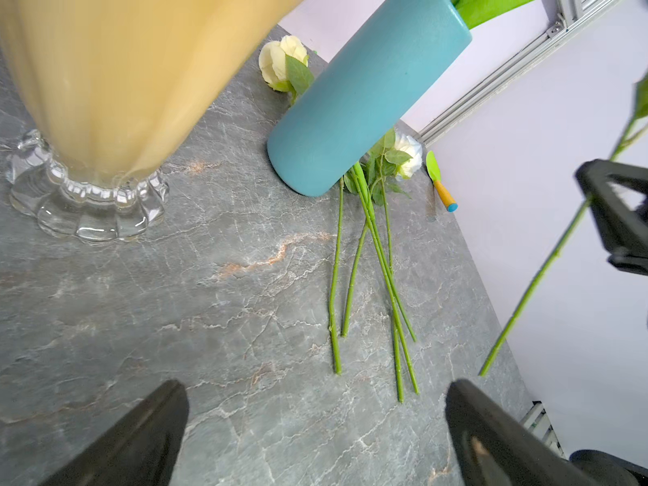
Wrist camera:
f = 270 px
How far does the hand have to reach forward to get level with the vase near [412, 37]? 20.1 cm
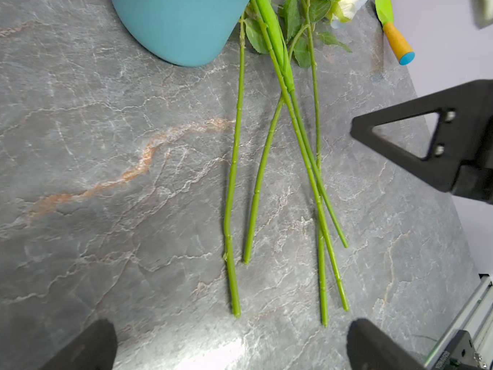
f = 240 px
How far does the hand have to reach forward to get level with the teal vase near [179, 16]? 14.1 cm
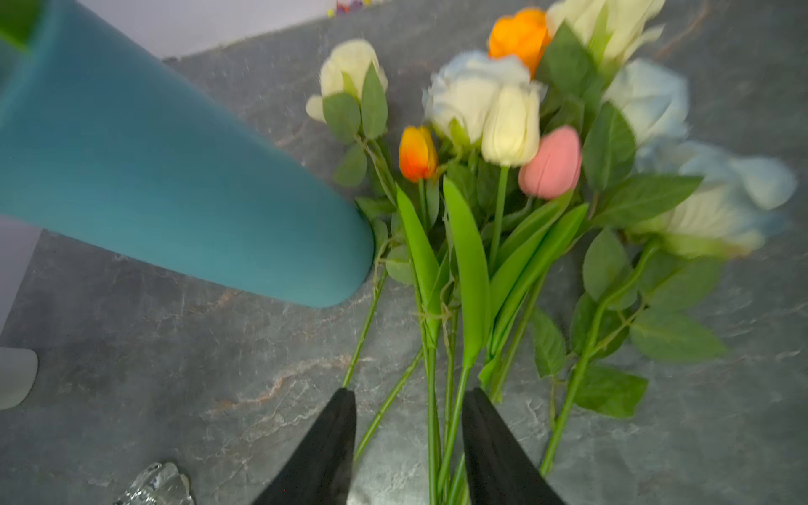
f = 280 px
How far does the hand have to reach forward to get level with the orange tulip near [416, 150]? 18.3 cm
